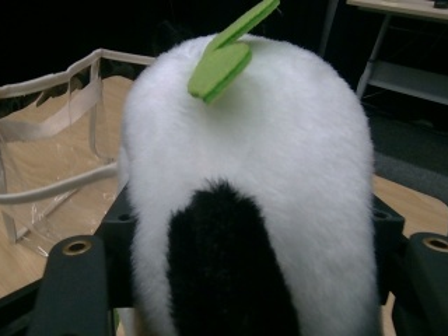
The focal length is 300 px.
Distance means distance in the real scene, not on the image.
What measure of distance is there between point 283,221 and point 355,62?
7.264ft

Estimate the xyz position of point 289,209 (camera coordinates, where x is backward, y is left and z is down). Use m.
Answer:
(-0.064, -0.013, 0.009)

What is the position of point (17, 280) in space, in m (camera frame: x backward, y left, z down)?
(-0.342, 0.241, 0.132)

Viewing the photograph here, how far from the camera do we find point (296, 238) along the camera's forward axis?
0.205ft

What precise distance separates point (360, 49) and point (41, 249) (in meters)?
2.080

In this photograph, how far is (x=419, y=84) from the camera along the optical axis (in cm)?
174.1

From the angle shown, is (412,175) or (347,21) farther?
(347,21)

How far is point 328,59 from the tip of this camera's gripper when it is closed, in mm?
2210

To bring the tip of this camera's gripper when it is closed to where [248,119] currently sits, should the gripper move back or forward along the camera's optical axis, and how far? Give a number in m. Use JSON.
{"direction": "back", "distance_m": 0.042}

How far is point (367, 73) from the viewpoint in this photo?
1.824 m

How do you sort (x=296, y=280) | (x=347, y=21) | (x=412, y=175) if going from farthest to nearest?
(x=347, y=21) → (x=412, y=175) → (x=296, y=280)

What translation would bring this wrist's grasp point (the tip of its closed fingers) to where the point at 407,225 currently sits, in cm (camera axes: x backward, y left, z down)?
(-33.6, -26.2, 7.6)

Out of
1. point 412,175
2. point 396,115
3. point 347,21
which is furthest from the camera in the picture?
point 396,115

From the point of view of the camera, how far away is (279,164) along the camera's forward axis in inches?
2.63

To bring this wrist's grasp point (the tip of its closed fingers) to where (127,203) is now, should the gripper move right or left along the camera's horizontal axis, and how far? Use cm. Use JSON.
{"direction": "left", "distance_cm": 2.9}

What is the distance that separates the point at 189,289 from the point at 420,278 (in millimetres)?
47

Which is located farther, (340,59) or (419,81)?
(340,59)

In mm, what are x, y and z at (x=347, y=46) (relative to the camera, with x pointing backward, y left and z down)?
(-1966, -789, -773)

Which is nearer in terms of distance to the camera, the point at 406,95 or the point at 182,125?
the point at 182,125

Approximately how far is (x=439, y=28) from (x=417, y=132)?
0.592m

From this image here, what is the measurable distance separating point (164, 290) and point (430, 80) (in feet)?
6.801

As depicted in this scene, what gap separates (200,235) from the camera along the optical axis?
6.0 cm

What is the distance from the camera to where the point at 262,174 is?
0.066 metres

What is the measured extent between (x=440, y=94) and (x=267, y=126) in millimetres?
2051

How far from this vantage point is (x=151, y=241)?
0.066 meters

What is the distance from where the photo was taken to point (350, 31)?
1909 millimetres

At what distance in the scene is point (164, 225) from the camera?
0.065m
